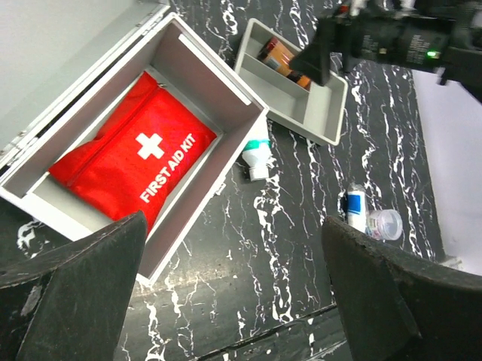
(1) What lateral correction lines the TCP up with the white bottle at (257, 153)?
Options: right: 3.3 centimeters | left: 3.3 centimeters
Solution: right: 3.3 centimeters
